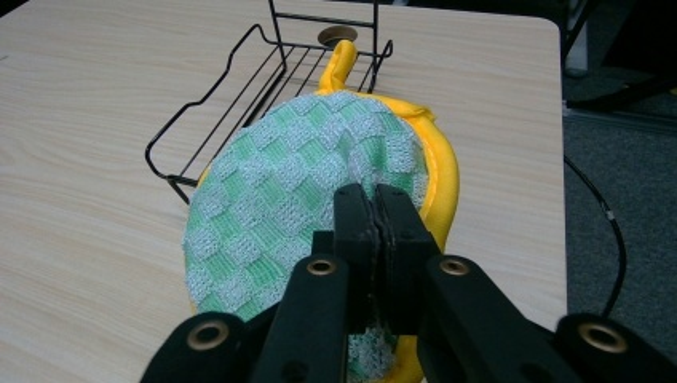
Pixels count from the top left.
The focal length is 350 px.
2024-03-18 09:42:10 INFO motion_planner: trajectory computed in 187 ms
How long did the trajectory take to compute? The trajectory was computed in 187 ms.
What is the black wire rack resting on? The wooden-topped table
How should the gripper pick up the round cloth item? Pinch its yellow edge or loop gently and lift slowly, so it doesn't drag the wire rack along.
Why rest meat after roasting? So it keeps its juices
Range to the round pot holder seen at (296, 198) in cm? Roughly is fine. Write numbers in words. twelve centimetres
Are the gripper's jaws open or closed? Closed, or nearly so
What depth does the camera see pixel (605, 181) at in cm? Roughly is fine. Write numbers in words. one hundred centimetres
